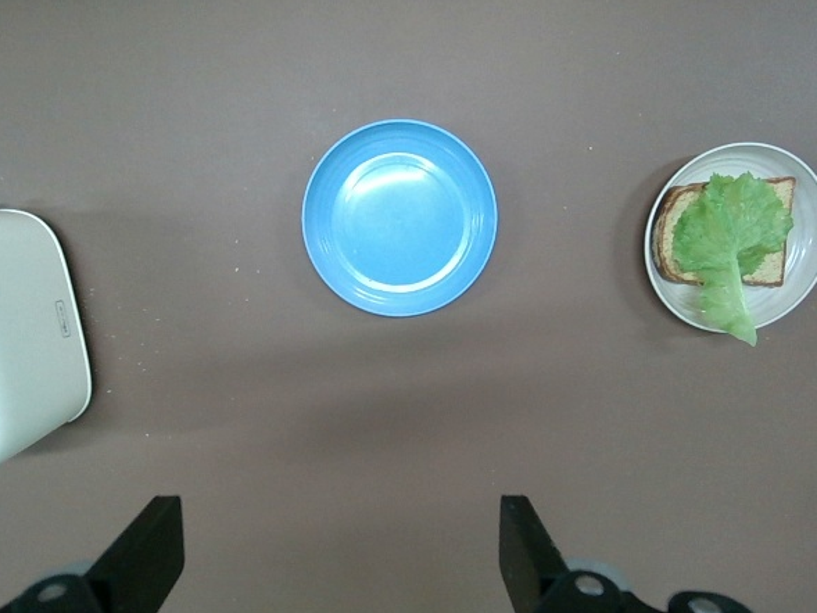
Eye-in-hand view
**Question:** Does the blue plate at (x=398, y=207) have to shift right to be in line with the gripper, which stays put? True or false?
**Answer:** false

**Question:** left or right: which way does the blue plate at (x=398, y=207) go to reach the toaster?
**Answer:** left

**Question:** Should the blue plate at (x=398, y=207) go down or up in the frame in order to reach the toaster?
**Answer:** down

